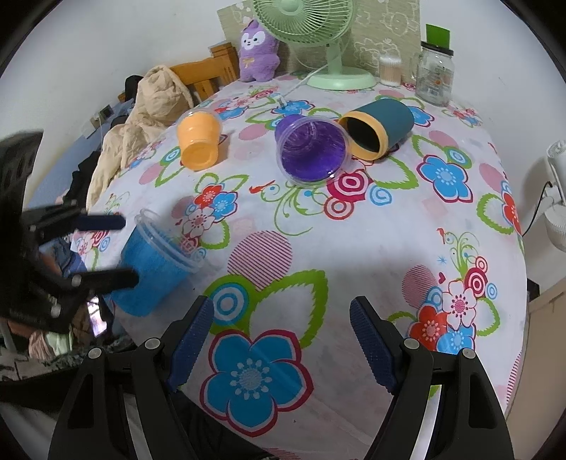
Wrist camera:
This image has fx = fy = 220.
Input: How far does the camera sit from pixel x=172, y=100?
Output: 0.628 m from the camera.
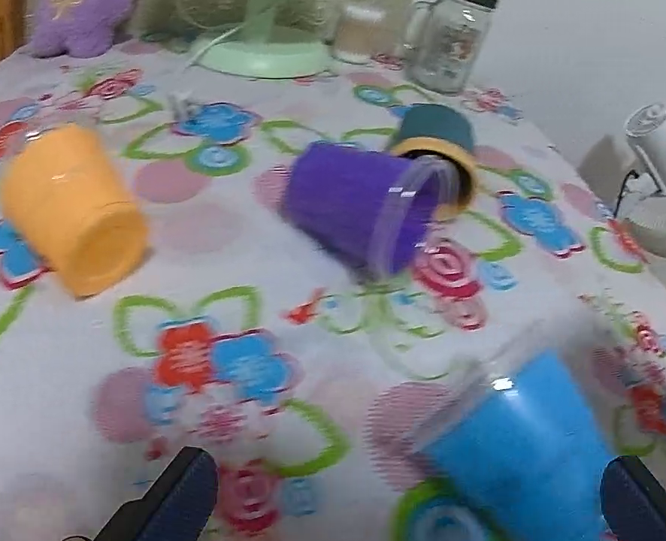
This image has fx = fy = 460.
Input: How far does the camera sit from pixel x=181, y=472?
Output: 0.096 m from the camera.
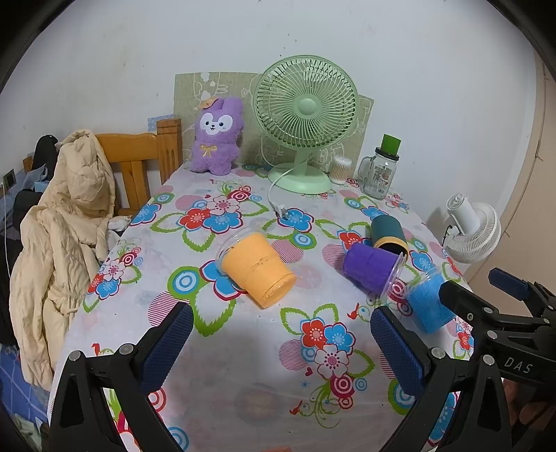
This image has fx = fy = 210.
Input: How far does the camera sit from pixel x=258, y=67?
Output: 0.444 m from the camera.
